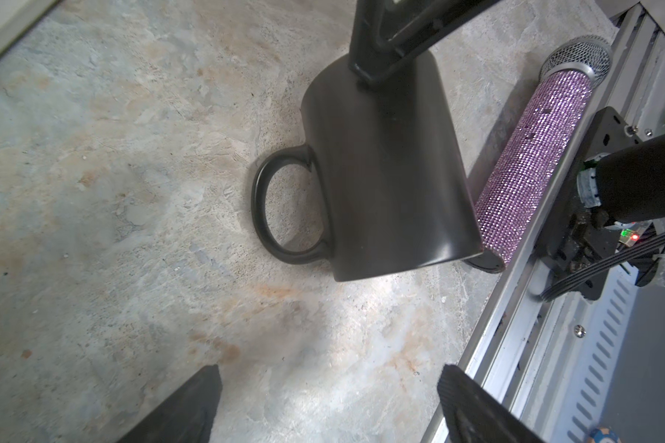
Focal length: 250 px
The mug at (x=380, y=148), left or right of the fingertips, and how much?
0.024 m to the right.

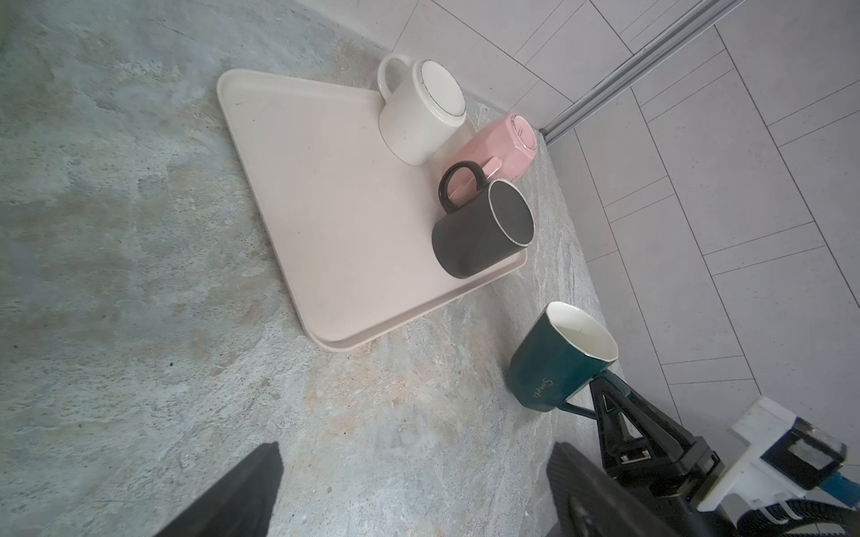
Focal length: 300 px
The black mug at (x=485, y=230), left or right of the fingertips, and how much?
0.072 m to the right.

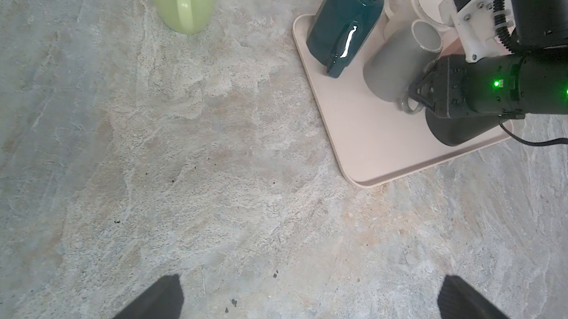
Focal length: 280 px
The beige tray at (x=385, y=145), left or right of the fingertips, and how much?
0.108 m to the right.

